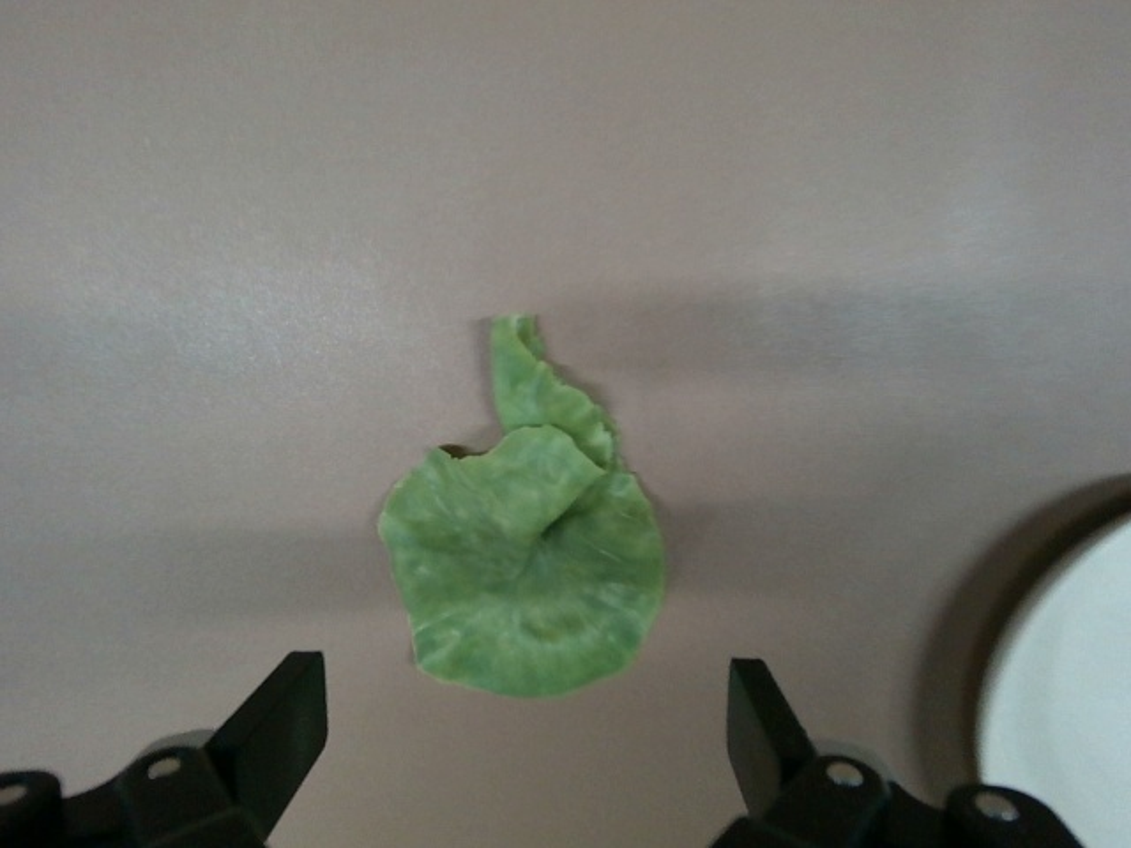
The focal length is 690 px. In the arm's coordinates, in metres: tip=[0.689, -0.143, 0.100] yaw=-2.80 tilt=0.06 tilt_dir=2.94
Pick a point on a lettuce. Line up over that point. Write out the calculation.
Lettuce: at (520, 592)
Where the gripper would land: (531, 563)
Gap right in the image ≈ -0.004 m
Gap up in the image ≈ -0.011 m
Image right, in the arm's axes = (cos(yaw), sin(yaw)) = (cos(-2.80), sin(-2.80)) = (-0.942, -0.335)
Image up, in the arm's axes = (-sin(yaw), cos(yaw)) = (0.335, -0.942)
Move = gap right * image right + gap up * image up = -0.004 * (-0.942, -0.335) + (-0.011) * (0.335, -0.942) = (0.000, 0.012) m
Goal = tip + move = (0.689, -0.143) + (0.000, 0.012) = (0.689, -0.131) m
Length of the move = sqrt(0.000^2 + 0.012^2) = 0.012 m
Lined up before moving (within 0.02 m)? 0.012 < 0.02, so yes
